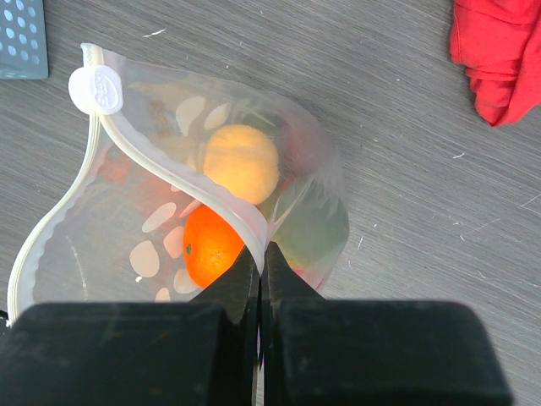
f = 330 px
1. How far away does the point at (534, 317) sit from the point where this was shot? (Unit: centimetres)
Somewhere near 37.5 centimetres.
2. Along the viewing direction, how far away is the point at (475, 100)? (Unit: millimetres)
That's 325 millimetres.
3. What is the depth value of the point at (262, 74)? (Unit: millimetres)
I'd estimate 344 millimetres.
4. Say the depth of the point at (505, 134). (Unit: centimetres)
Roughly 34.3 centimetres.
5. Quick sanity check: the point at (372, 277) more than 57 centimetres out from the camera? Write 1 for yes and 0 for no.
0
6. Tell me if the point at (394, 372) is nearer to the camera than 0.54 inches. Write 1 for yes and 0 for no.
0
